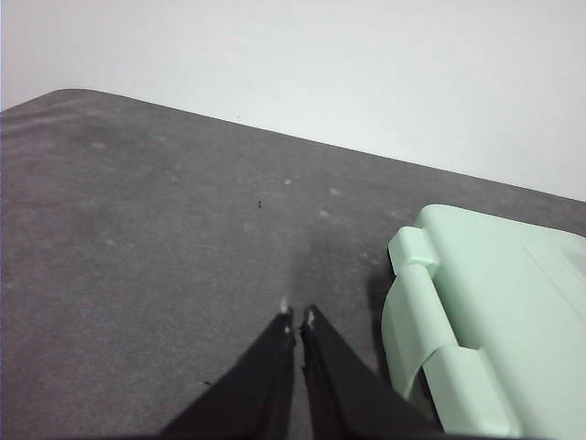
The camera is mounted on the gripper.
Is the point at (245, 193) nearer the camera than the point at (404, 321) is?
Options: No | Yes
No
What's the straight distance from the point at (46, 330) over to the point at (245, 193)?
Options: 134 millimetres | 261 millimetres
261 millimetres
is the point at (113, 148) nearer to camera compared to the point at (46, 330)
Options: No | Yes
No
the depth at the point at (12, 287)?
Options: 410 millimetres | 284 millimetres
284 millimetres
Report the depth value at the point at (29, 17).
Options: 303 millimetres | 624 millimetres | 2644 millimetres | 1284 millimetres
624 millimetres
